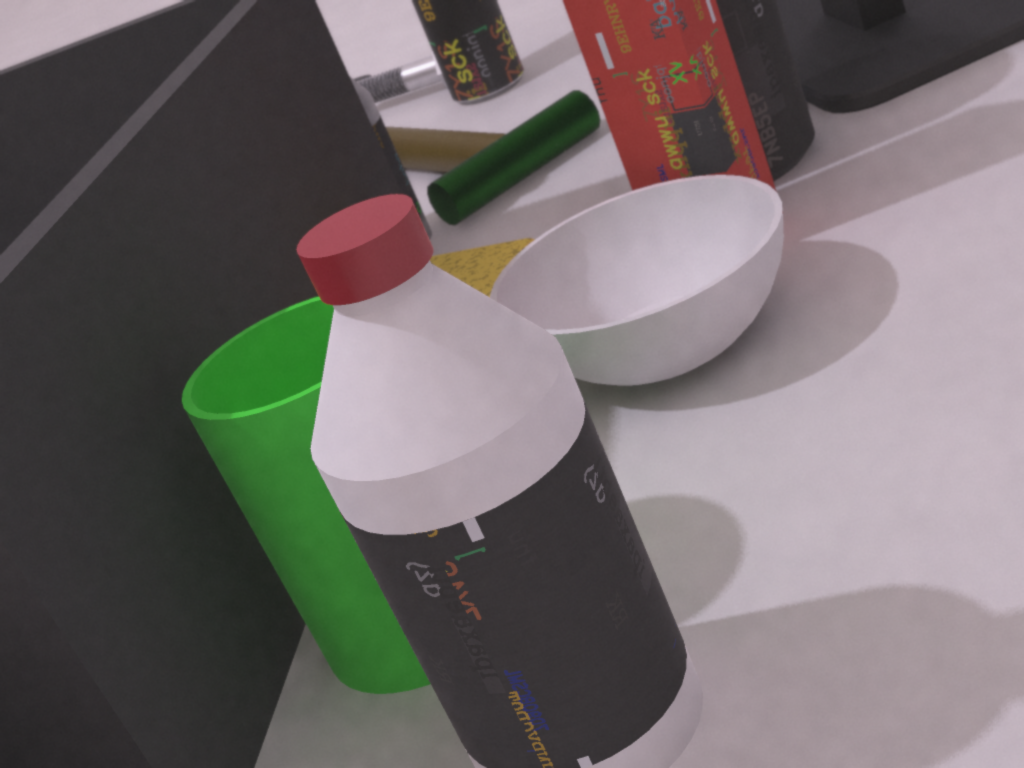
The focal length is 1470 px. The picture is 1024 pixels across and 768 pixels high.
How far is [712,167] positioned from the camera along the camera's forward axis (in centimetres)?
61.9

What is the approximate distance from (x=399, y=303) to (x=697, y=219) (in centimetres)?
29.8

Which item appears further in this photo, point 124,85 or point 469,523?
point 124,85

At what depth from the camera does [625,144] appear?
63.2 cm

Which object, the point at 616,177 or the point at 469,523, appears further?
the point at 616,177

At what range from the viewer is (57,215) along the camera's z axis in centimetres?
44.3

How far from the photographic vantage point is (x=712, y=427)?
53.2 centimetres

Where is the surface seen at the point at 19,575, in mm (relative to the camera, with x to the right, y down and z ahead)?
(-127, 50, 379)

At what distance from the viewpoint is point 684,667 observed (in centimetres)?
40.2

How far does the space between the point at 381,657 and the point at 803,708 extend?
137 mm

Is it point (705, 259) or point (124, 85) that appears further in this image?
point (124, 85)

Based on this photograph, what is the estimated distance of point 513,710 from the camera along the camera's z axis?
1.234ft

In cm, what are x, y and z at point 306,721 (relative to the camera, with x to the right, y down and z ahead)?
(-6.6, 10.9, 47.3)

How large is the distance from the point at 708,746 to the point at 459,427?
0.402ft

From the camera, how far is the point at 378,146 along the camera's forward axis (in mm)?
735

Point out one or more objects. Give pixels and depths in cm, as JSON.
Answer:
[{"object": "bottle", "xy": [490, 510], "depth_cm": 34.8}]

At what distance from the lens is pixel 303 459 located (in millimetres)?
425

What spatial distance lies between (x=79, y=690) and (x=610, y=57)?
0.34m
